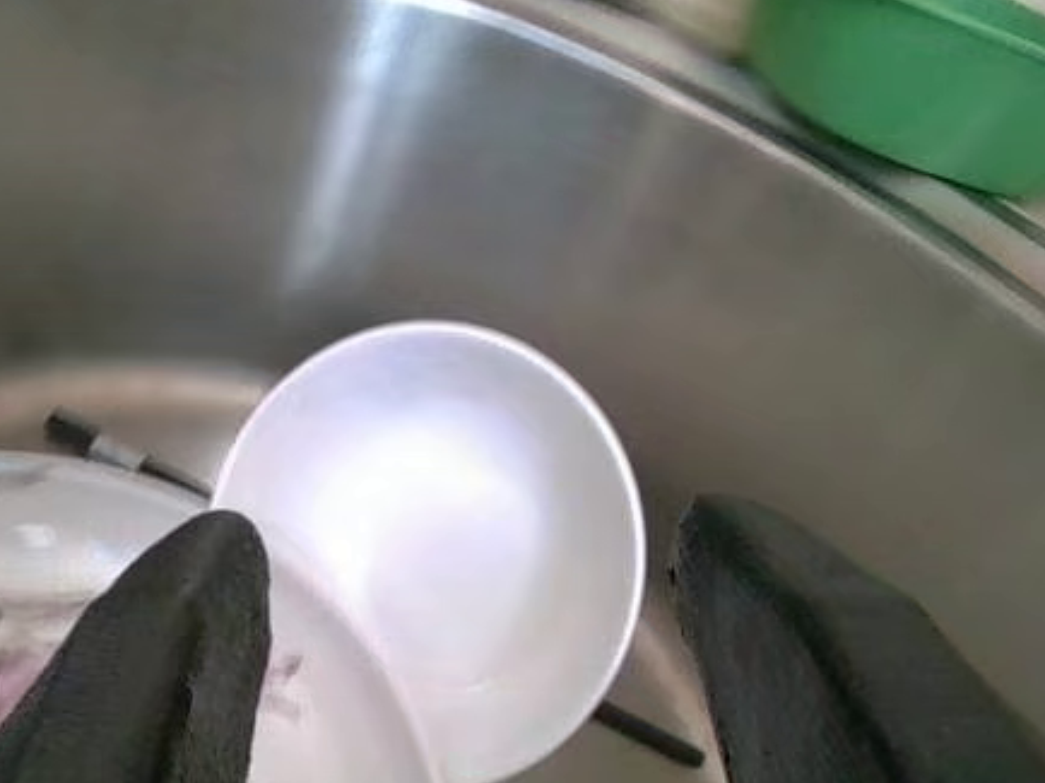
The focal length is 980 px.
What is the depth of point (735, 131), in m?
0.270
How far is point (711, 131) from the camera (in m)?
0.272
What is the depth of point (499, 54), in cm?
27.8
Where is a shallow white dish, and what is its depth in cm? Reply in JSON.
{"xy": [446, 480], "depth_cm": 28.3}
